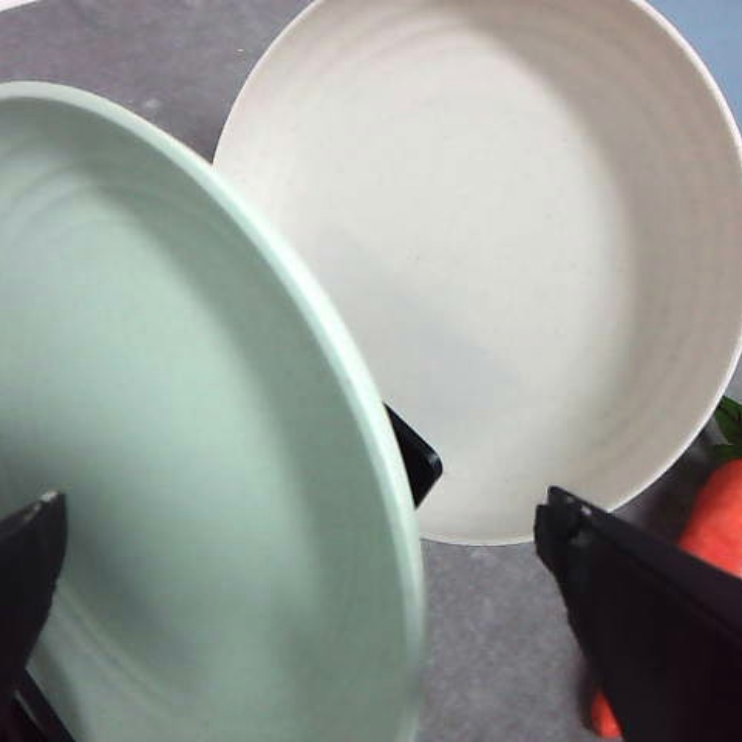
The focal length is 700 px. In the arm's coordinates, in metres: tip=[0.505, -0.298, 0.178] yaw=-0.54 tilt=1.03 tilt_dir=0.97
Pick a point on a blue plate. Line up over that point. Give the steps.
Blue plate: at (739, 37)
Where the gripper would land: (289, 585)
Gap right in the image ≈ 0.194 m
Gap up in the image ≈ 0.249 m
Image right, in the arm's axes = (cos(yaw), sin(yaw)) = (cos(-0.54), sin(-0.54)) = (0.858, -0.514)
Image up, in the arm's axes = (-sin(yaw), cos(yaw)) = (0.514, 0.858)
Move = gap right × image right + gap up × image up = 0.194 × (0.858, -0.514) + 0.249 × (0.514, 0.858) = (0.294, 0.114) m
Goal = tip + move = (0.505, -0.298) + (0.294, 0.114) = (0.799, -0.184) m
Length of the move = √(0.294² + 0.114²) = 0.315 m
Lined up before moving (within 0.02 m)? 0.315 ≥ 0.02, so no
